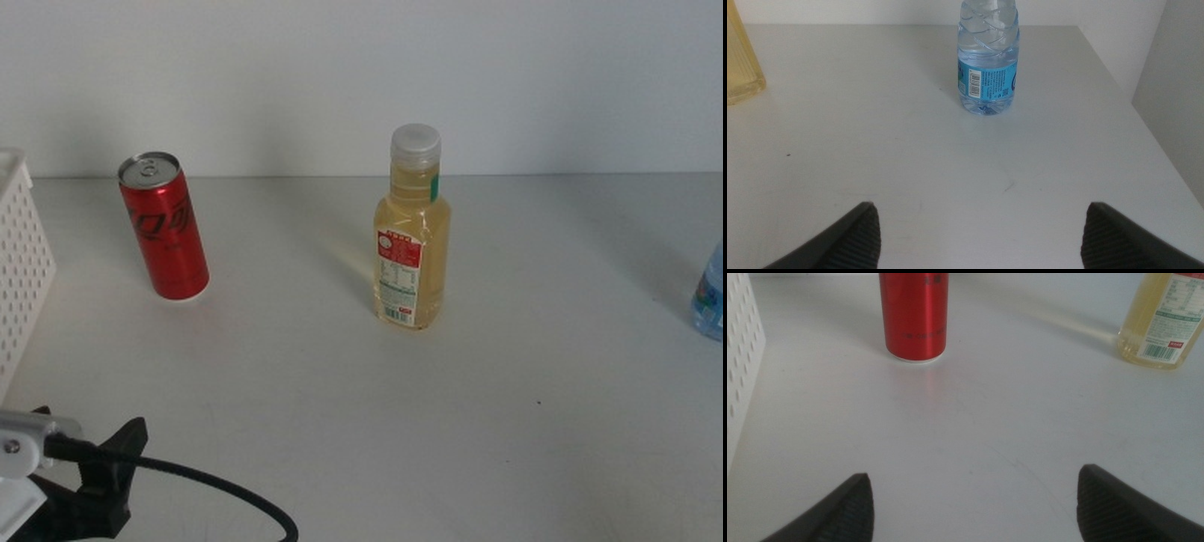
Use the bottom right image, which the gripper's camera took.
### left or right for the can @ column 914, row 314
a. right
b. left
b

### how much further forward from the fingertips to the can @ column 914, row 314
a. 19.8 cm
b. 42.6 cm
a

